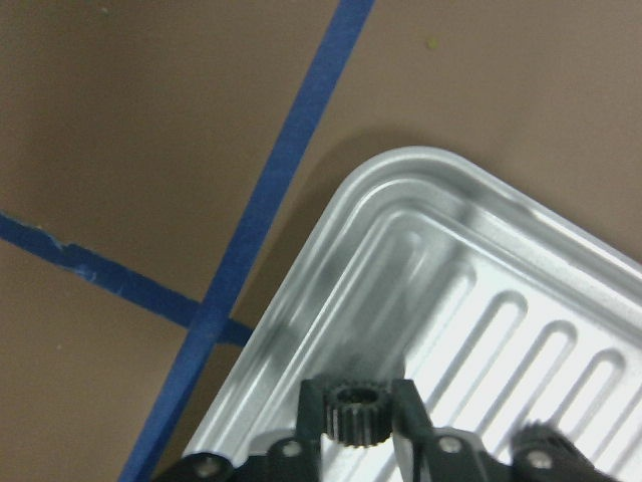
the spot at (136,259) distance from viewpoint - 15.5 cm
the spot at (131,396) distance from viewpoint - 16.0 cm
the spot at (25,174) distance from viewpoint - 15.2 cm
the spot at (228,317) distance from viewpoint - 15.7 cm
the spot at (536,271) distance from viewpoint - 15.4 cm
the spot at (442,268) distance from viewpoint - 15.4 cm
